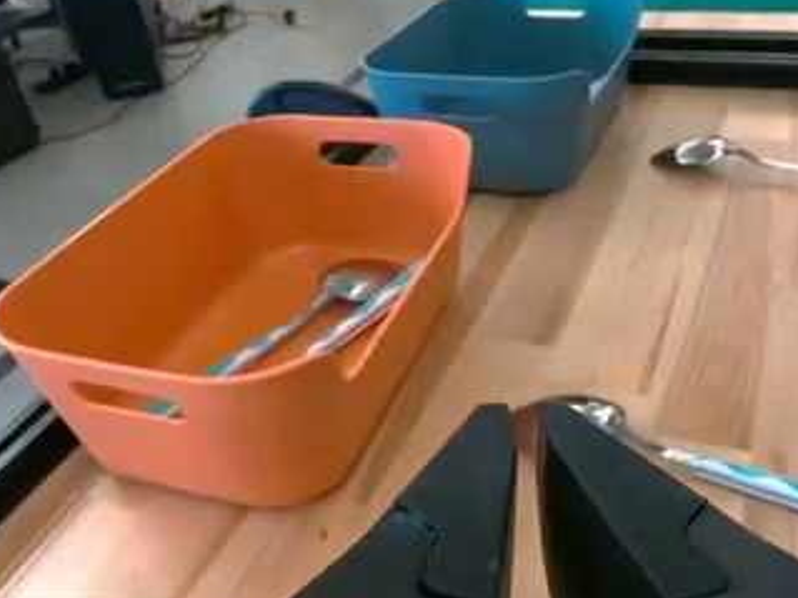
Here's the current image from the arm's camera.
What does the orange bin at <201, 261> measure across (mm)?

Around 211 mm.

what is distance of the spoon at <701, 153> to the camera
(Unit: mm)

Around 506 mm.

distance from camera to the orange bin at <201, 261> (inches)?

Around 16.4 in.

